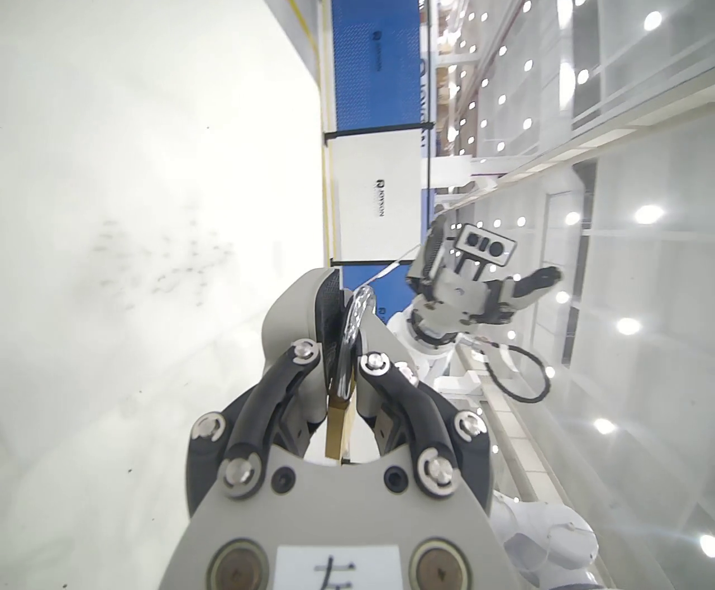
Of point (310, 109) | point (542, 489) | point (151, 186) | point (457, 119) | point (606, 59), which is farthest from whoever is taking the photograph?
point (457, 119)

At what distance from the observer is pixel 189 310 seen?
23.8cm

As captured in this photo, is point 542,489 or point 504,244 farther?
point 542,489

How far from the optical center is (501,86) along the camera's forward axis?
16.374ft

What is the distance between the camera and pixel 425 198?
2.866m

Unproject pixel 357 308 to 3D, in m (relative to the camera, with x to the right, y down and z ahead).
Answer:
(0.004, 0.006, 0.114)

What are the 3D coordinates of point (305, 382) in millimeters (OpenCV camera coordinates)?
(-14, 28, 87)

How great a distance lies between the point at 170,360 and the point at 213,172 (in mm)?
180

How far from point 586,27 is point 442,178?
2.915 m

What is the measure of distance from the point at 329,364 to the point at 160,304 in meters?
0.169

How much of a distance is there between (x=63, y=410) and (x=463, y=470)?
21.1 centimetres

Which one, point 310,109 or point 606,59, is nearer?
point 310,109

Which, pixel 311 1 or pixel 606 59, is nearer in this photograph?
pixel 311 1

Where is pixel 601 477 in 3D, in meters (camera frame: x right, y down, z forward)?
(4.082, 2.922, 3.888)

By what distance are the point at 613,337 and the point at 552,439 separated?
88.49 inches

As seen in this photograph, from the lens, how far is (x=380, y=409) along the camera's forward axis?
0.086 meters

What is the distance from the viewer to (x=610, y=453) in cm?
377.3

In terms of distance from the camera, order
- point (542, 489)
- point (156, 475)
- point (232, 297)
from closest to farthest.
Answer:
point (156, 475), point (232, 297), point (542, 489)

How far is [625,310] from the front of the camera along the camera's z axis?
3552 millimetres

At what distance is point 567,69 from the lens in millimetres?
3697

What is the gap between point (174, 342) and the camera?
0.222 m

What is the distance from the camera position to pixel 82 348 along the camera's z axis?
15.2 centimetres

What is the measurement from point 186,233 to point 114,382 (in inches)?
4.98
